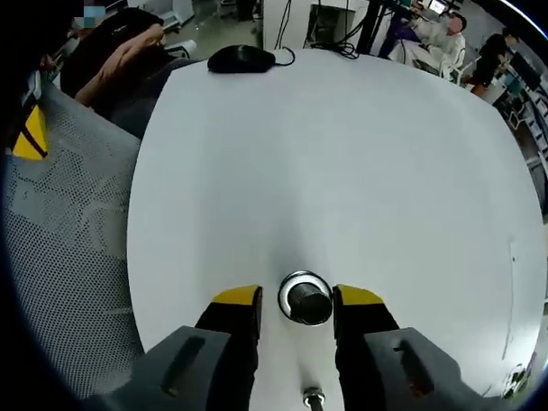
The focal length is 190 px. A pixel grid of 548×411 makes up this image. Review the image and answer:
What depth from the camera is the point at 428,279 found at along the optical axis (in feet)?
0.47

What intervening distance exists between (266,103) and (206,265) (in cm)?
19.7

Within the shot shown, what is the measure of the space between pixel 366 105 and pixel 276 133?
0.14 m

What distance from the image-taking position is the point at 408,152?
7.52 inches

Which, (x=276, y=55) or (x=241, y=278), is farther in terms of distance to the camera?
(x=276, y=55)

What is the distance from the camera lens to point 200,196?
0.581 ft

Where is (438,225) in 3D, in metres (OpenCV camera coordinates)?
(0.190, 0.024, 0.160)

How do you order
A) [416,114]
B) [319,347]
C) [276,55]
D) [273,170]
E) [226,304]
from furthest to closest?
[276,55] → [416,114] → [273,170] → [319,347] → [226,304]

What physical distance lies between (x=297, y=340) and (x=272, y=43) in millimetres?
2194

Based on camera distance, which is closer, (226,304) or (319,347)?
(226,304)

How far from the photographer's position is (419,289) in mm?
139

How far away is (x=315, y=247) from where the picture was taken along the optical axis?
0.522 ft

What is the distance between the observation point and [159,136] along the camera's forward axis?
0.677 feet

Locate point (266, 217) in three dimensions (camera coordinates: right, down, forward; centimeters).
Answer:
(-0.7, 1.1, 16.9)

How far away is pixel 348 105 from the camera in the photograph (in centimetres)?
21.6

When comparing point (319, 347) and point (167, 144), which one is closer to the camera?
point (319, 347)

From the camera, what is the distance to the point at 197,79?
0.805ft

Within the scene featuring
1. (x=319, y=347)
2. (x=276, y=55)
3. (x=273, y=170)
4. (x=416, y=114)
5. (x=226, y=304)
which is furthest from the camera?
(x=276, y=55)

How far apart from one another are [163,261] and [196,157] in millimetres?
114

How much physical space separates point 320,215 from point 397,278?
101 millimetres

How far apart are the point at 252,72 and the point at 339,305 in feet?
1.01

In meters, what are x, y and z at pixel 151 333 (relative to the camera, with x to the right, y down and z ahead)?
(-0.128, 0.129, 0.132)

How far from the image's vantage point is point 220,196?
0.18 meters
